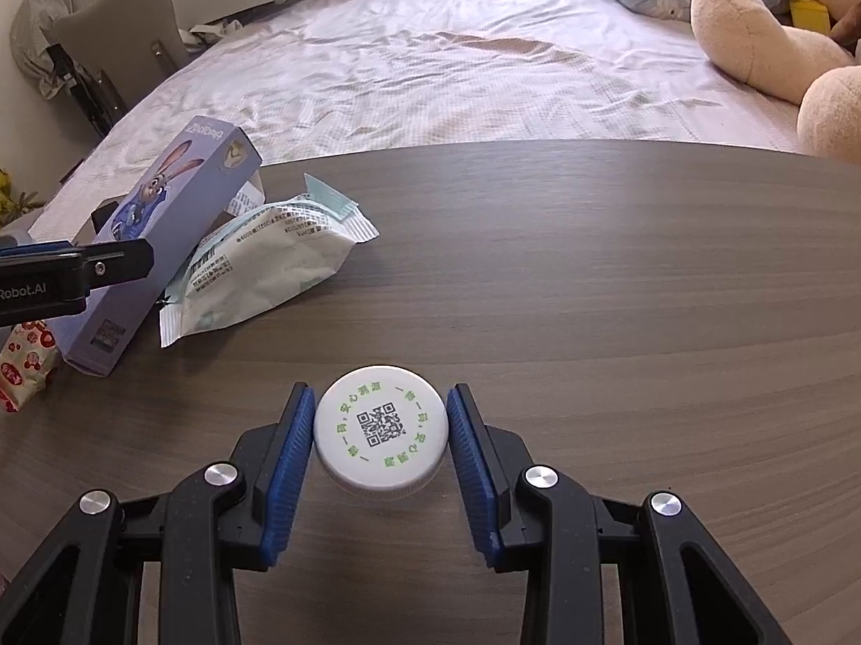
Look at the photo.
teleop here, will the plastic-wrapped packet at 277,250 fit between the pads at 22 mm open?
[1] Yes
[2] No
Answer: 2
